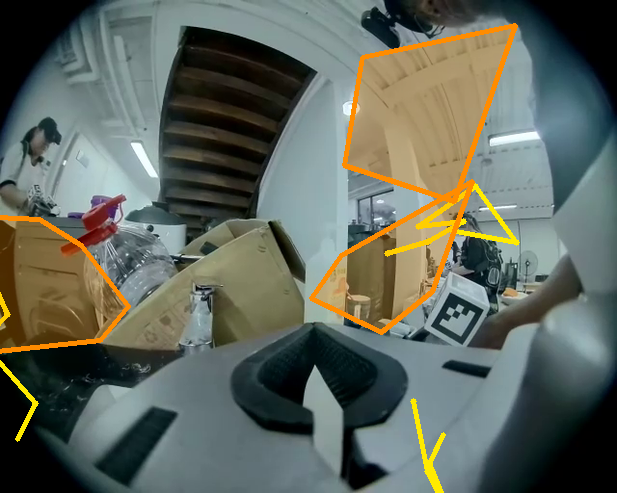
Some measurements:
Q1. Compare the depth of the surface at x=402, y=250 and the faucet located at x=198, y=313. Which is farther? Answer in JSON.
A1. {"value": "surface at x=402, y=250"}

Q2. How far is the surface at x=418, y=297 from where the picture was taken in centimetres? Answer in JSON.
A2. {"value_cm": 91.0}

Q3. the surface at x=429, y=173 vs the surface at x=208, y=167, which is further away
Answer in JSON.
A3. {"value": "surface at x=429, y=173"}

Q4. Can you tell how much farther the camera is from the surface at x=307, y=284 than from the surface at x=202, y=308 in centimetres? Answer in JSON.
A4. {"value_cm": 13.0}

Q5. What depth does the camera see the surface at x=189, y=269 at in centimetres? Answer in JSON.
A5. {"value_cm": 23.4}

